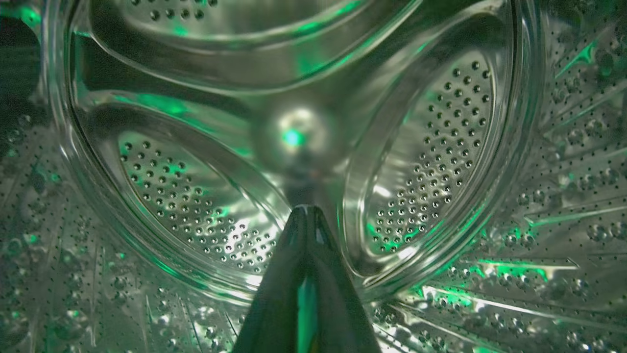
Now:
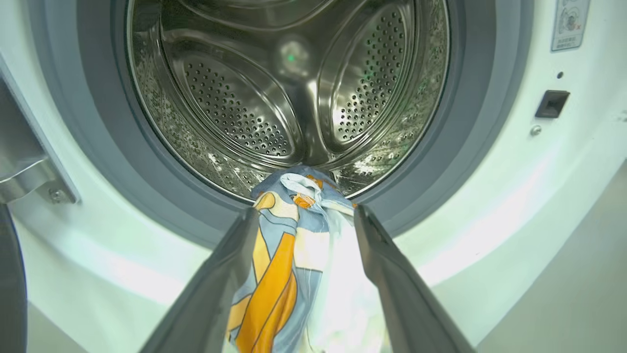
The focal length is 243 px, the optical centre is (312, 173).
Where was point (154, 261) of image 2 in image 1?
out of view
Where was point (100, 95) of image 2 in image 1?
out of view
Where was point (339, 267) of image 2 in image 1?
out of view
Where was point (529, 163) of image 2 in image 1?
out of view
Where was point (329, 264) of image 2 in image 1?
out of view
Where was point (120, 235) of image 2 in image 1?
out of view
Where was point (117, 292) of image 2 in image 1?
out of view
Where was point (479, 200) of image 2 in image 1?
out of view
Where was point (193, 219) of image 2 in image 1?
out of view
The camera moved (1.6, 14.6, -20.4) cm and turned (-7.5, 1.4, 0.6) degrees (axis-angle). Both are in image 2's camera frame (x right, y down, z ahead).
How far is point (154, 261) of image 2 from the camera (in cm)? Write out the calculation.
Same point in image 1: out of view, so can't triangulate
Depth ≈ 23.0 cm
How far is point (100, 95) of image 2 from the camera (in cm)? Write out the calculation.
Same point in image 1: out of view, so can't triangulate
Depth ≈ 15.6 cm
